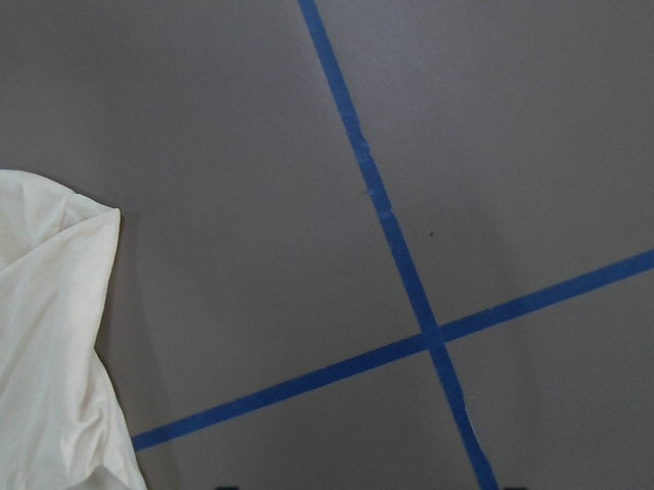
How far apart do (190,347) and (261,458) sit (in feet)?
0.264

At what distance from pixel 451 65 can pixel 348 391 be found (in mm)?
208

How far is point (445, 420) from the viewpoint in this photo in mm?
271

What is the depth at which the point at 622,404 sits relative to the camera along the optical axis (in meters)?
0.257

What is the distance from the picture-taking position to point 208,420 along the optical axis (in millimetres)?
292

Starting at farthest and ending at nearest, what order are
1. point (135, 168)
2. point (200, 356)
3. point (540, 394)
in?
point (135, 168), point (200, 356), point (540, 394)

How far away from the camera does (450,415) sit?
271 mm

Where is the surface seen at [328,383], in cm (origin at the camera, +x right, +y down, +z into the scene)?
(0.0, 8.4, 28.3)

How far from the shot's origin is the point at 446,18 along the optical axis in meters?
0.294

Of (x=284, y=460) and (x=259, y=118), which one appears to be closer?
(x=284, y=460)

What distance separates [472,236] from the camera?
279 mm

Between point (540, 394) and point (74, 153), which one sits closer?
point (540, 394)

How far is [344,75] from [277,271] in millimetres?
132

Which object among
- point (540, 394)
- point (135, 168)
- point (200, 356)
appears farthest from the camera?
point (135, 168)

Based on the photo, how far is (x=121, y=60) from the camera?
0.328 meters

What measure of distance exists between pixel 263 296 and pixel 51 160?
0.591ft

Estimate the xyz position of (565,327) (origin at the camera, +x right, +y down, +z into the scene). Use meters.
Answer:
(0.133, 0.047, 0.266)

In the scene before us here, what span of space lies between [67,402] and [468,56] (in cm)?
31.7

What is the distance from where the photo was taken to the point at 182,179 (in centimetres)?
31.1

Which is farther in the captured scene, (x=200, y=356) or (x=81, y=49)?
(x=81, y=49)

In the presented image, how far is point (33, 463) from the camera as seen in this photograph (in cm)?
29.2

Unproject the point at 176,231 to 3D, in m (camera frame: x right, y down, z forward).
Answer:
(-0.099, -0.008, 0.308)

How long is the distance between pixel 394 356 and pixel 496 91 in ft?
0.559
